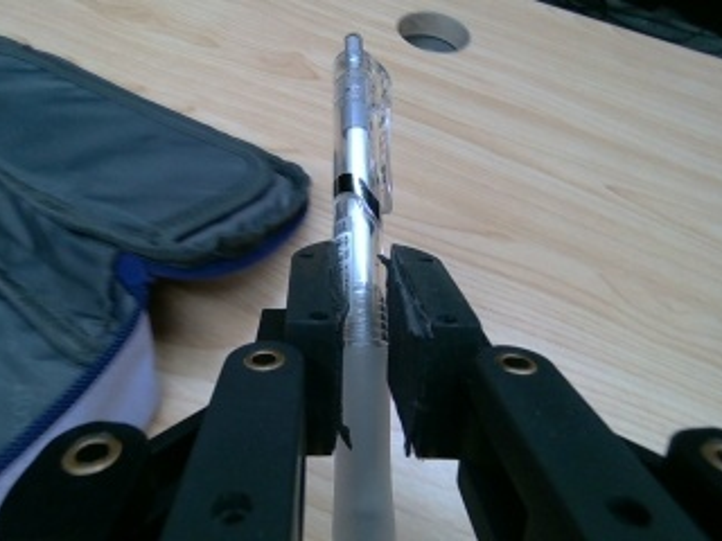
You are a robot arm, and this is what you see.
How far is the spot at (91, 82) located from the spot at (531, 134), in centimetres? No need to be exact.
around 24 centimetres
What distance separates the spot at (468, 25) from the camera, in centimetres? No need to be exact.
around 34 centimetres
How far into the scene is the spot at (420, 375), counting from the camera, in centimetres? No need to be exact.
around 8 centimetres
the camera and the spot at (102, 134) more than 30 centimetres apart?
no
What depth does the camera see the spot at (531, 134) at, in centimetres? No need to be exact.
around 29 centimetres
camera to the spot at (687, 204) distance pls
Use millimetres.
around 272 millimetres
